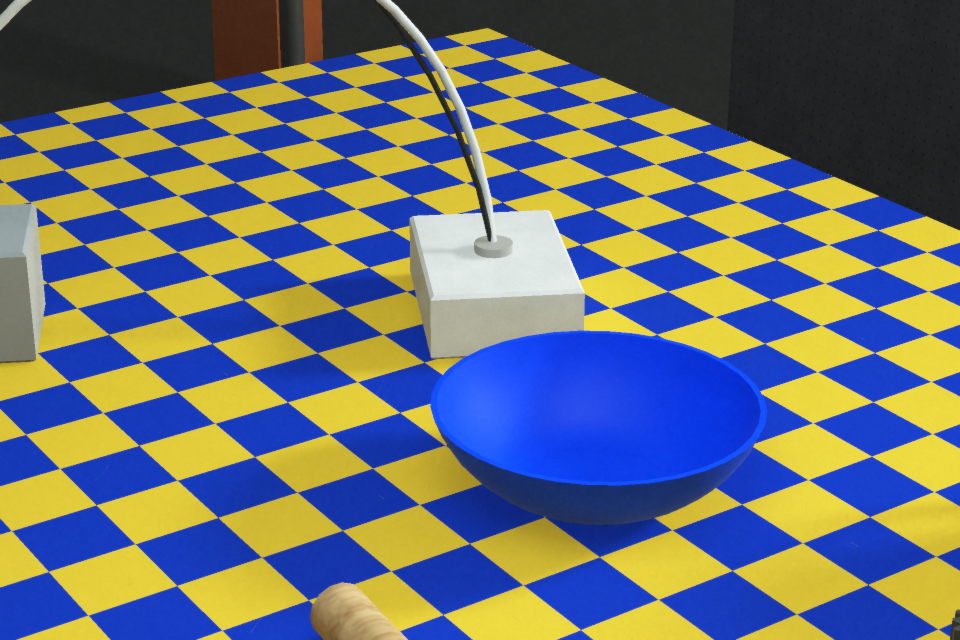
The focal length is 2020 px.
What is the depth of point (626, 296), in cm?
115.6
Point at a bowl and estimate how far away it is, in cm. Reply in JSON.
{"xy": [598, 423], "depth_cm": 99.8}
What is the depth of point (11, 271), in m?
1.051
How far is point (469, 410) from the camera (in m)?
0.972
